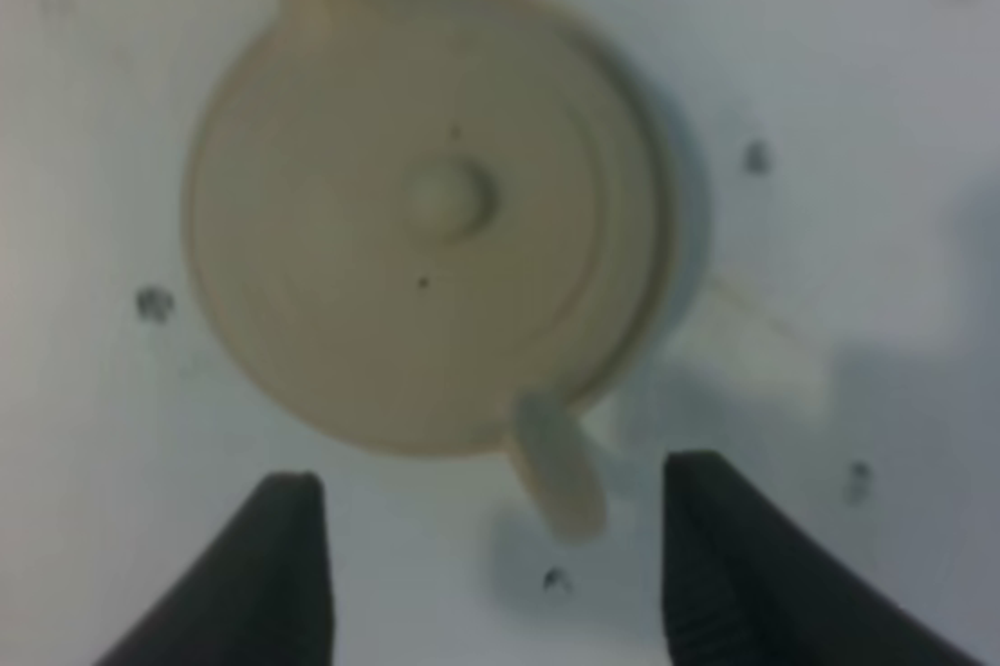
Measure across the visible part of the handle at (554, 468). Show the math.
True size ≈ 1.5 cm
Endpoints: (526, 482), (588, 452)
Apparent size = sqrt((588 - 526)^2 + (482 - 452)^2) = 69 px
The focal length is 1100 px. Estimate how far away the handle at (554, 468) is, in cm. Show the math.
Depth = focal length * true size / apparent size = 1100 * 1.5 / 69 = 23.9 cm
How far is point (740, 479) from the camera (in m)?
0.109
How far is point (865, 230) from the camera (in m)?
0.251
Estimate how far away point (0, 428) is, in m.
0.239
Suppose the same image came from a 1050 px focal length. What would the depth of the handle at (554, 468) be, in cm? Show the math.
Depth = focal length * true size / apparent size = 1050 * 1.5 / 69 = 22.8 cm
